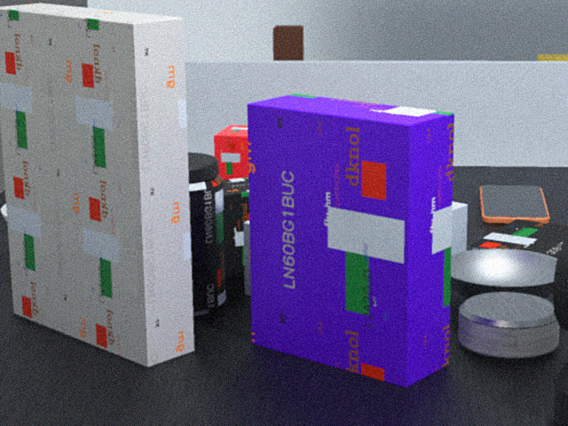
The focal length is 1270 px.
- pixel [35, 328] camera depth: 45.2 inches.
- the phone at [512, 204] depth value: 60.0 inches.
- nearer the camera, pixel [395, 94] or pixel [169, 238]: Pixel [169, 238].
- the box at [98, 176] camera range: 41.3 inches.
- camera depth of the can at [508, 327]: 41.2 inches.
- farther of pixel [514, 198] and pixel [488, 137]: Pixel [488, 137].
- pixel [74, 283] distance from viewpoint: 43.5 inches.
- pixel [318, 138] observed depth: 39.7 inches.
